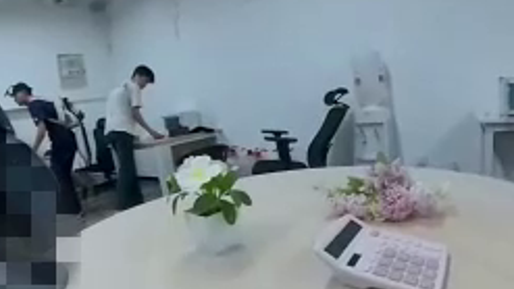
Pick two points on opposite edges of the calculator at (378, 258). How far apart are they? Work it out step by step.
Actual size: about 16.2 cm
Edges: (319, 241), (447, 280)
Size in pixels = sqrt((447 - 319)^2 + (280 - 241)^2) = 134 px
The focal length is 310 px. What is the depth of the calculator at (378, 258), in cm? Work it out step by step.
Distance = focal length * actual size / size in pixels = 310 * 16.2 / 134 = 37.5 cm
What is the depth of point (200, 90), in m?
4.079
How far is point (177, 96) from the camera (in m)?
4.354
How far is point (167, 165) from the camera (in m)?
3.884
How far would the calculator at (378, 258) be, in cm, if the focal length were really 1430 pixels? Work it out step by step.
Distance = focal length * actual size / size in pixels = 1430 * 16.2 / 134 = 172.9 cm
